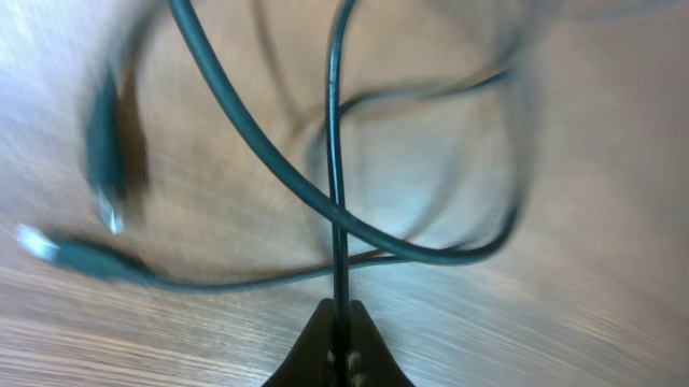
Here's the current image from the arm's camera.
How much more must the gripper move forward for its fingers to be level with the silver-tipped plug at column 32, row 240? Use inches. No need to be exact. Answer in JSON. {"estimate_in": 1}
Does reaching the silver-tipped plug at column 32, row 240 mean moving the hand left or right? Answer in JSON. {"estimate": "left"}
